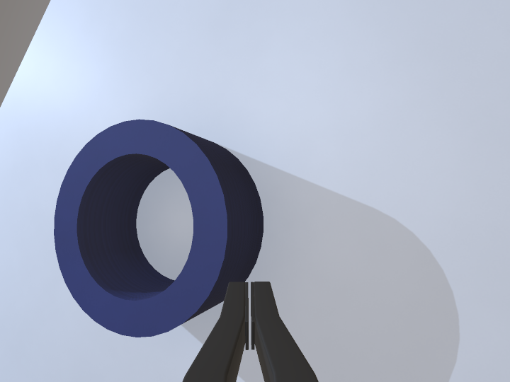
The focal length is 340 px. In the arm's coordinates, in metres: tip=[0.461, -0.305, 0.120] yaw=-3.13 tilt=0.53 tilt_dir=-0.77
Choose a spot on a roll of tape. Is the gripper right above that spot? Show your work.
Roll of tape: at (110, 233)
Spot straight below the gripper: (285, 273)
Gap right in the picture ≈ -0.107 m
Gap up in the picture ≈ 0.022 m
Picture right, in the arm's axes = (cos(yaw), sin(yaw)) = (cos(-3.13), sin(-3.13)) = (-1.000, -0.012)
Picture up, in the arm's axes = (-sin(yaw), cos(yaw)) = (0.012, -1.000)
Move = gap right × picture right + gap up × picture up = -0.107 × (-1.000, -0.012) + 0.022 × (0.012, -1.000) = (0.107, -0.021) m
New position = tip + move = (0.461, -0.305) + (0.107, -0.021) = (0.568, -0.326) m
Length of the move = √(0.107² + (-0.021)²) = 0.109 m
Lined up (within 0.02 m)? 0.109 ≥ 0.02, so no
